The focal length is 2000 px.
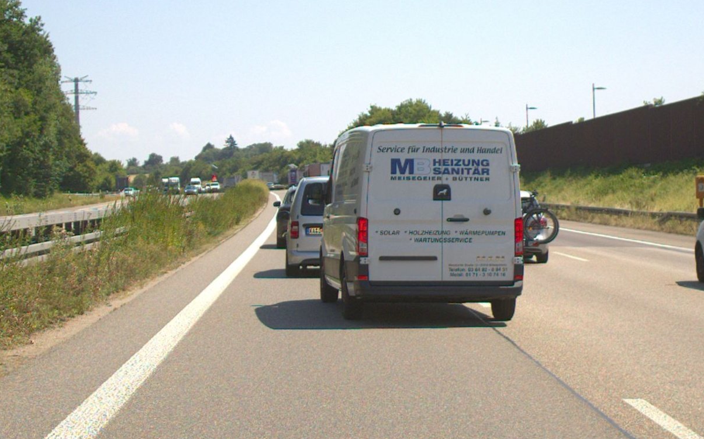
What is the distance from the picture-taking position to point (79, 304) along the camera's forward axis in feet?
79.0

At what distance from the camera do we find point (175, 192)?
45.4 metres

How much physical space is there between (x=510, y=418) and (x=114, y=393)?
323 centimetres

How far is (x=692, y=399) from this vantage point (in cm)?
1506

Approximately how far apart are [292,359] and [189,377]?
2.08 m

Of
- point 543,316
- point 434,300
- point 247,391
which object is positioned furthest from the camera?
point 543,316

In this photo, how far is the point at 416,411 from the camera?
14.0 meters

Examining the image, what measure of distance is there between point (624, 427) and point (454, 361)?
199 inches

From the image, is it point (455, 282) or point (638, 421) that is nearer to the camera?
point (638, 421)

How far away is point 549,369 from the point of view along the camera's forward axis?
57.3ft

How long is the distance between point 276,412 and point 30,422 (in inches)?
68.3

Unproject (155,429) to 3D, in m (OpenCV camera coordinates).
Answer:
(-1.27, 1.35, 12.93)

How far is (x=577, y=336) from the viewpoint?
2123 centimetres

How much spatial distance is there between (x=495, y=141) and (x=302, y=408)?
7787mm

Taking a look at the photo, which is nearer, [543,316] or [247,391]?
[247,391]

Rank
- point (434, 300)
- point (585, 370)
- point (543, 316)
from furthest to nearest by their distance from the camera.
1. point (543, 316)
2. point (434, 300)
3. point (585, 370)

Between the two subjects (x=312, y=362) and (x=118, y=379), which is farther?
(x=312, y=362)

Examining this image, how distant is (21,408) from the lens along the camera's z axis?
46.5ft

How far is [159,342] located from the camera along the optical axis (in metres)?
20.1

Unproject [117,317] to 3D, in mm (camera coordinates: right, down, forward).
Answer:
(-2881, 1203, 24628)

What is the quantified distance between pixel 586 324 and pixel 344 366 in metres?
6.45

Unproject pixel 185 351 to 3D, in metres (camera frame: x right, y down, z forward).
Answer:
(-1.60, 1.26, 19.18)

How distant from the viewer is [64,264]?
1029 inches
